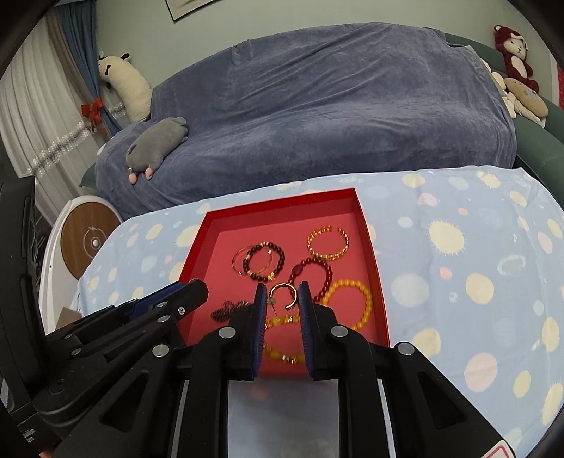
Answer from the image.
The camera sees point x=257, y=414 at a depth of 6.7 inches.
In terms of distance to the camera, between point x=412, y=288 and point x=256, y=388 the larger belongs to point x=412, y=288.
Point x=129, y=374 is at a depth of 1.9 inches.
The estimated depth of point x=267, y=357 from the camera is 8.5 inches.
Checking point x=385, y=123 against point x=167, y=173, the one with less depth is point x=385, y=123.
